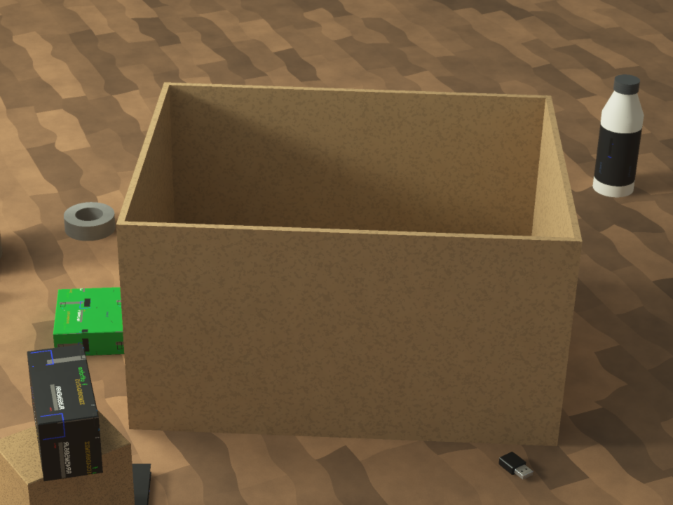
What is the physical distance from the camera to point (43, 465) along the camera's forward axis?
1.136 metres

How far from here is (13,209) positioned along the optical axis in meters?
1.737

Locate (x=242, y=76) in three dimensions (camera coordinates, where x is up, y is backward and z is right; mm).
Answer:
(248, -2083, -133)

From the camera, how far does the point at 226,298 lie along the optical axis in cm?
130.1

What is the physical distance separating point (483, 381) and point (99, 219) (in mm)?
554

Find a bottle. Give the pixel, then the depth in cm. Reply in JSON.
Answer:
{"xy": [619, 139], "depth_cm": 175.6}

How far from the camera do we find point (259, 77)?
2.082m

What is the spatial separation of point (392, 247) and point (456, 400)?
172 mm

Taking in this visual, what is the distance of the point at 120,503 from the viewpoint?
1211 mm

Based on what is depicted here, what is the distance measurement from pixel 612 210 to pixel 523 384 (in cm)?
49.1

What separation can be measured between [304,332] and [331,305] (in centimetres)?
3.8

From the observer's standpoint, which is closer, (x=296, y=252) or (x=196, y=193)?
(x=296, y=252)

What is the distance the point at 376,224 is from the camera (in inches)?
62.76

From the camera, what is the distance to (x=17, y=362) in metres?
1.468

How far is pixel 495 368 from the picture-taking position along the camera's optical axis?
1.328 metres

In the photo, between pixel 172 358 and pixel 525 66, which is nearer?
pixel 172 358

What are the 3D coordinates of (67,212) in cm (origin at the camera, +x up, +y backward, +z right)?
(4.6, -169.4, -30.9)

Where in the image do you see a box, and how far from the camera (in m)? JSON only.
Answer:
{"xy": [64, 412], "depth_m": 1.128}

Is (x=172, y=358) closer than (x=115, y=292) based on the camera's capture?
Yes
